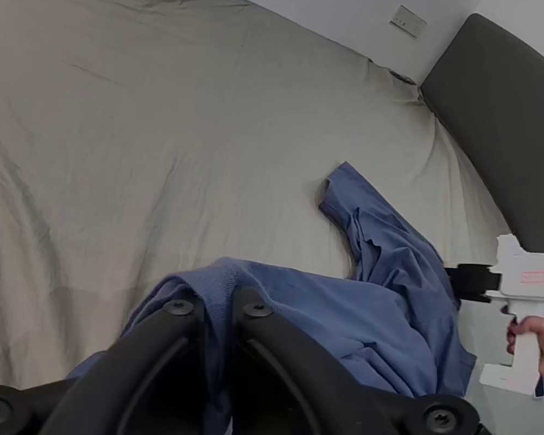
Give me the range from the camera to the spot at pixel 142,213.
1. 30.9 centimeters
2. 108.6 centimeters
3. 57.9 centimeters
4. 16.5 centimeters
1.
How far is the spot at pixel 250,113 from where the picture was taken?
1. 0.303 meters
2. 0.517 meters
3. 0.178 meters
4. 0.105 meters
2.
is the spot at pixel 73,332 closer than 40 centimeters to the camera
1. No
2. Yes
2.
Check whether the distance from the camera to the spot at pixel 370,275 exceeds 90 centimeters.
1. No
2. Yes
1.
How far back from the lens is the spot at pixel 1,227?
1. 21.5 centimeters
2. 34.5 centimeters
1.
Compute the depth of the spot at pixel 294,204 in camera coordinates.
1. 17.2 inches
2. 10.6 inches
1.
